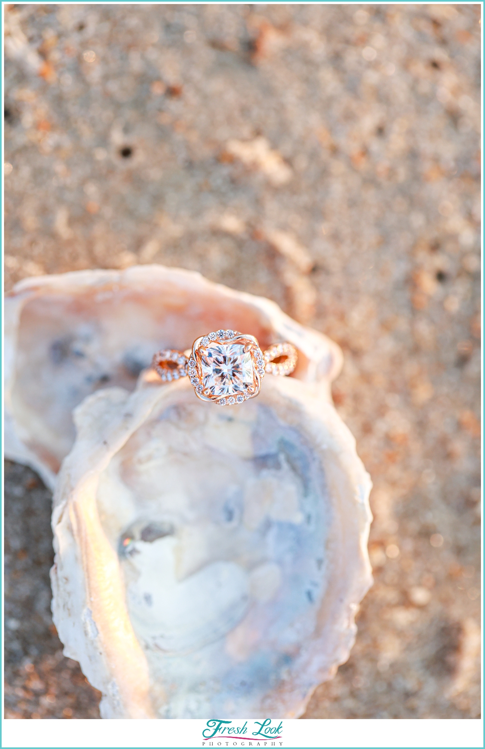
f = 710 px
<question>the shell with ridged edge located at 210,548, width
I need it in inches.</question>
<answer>Roughly 1.9 inches</answer>
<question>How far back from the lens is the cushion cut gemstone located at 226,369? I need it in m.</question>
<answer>Roughly 0.096 metres</answer>
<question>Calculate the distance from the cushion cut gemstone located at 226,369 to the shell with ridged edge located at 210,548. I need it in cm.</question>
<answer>Roughly 3.2 centimetres</answer>
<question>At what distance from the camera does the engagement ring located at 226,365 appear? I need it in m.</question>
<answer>Roughly 0.096 metres</answer>
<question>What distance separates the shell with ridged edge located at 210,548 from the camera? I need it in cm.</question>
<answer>Roughly 11.1 centimetres</answer>
